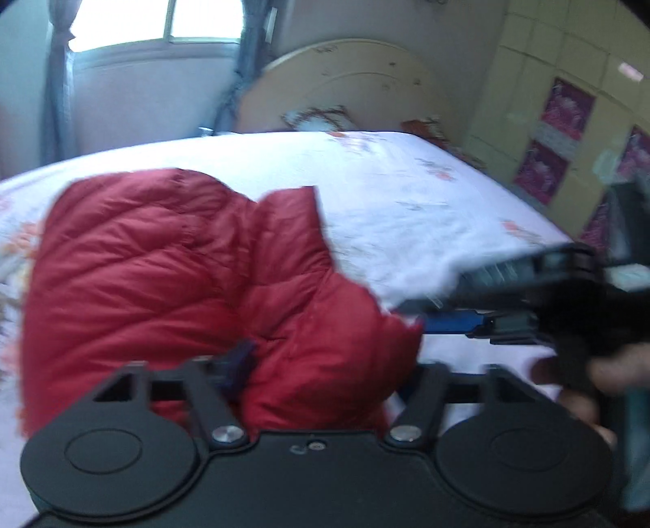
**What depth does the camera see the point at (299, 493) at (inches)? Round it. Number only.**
2

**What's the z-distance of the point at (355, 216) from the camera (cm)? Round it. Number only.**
43

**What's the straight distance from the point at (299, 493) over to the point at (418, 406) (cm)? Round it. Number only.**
4

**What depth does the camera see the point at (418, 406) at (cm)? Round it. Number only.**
7

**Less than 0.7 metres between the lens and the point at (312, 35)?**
No

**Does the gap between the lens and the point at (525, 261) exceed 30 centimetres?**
No

